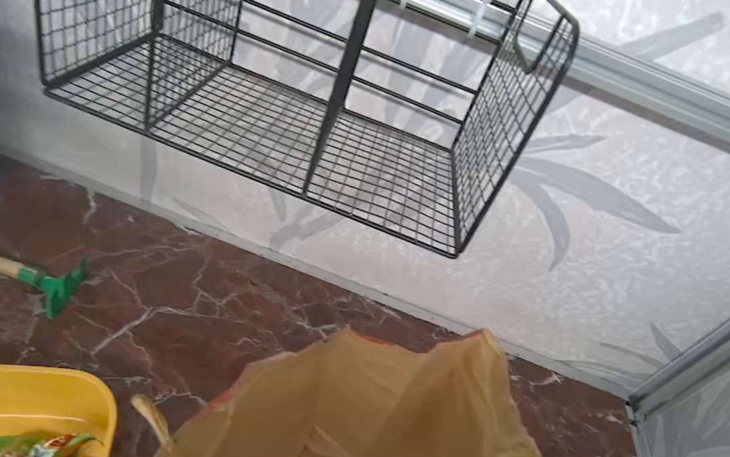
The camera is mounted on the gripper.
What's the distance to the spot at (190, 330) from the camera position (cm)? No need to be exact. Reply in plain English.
The distance from the camera to the spot at (190, 330) is 55 cm.
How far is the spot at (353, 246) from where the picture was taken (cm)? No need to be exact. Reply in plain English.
The distance from the camera to the spot at (353, 246) is 67 cm.
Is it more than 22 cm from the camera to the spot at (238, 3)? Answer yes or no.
yes
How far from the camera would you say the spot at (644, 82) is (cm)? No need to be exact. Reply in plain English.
Along the camera's viewing axis, the spot at (644, 82) is 44 cm out.
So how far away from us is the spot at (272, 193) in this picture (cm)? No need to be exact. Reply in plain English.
The camera sees the spot at (272, 193) at a depth of 64 cm.
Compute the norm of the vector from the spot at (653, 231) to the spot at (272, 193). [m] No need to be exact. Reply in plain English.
In the real scene, the spot at (653, 231) and the spot at (272, 193) are separated by 0.48 m, point to point.
